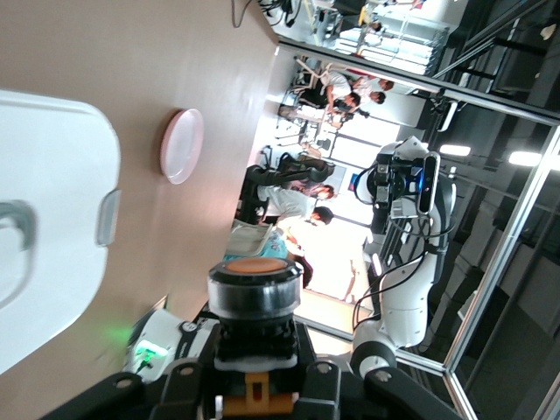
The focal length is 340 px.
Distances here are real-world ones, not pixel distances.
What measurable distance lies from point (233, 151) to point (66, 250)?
37.10 inches

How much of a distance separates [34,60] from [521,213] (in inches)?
58.85

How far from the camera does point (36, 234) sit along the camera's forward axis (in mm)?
277

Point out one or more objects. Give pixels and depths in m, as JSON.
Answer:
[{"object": "orange switch", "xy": [255, 293], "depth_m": 0.119}]

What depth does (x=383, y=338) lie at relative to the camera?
82.6cm

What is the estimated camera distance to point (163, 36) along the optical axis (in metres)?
0.604

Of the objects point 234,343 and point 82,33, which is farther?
point 82,33

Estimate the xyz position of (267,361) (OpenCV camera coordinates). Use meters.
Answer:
(-0.005, 0.051, 0.117)

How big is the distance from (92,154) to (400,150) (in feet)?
1.716

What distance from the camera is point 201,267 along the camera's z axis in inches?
51.32

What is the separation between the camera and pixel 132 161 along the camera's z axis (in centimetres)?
63.6

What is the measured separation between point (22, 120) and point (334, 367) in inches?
10.33

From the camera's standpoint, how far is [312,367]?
0.115 meters

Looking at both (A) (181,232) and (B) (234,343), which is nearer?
(B) (234,343)

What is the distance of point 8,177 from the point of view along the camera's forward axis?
238mm

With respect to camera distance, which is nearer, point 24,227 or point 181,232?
point 24,227

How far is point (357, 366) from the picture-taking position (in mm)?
810

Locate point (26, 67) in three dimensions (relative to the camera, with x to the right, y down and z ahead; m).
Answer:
(-0.290, -0.165, 0.381)
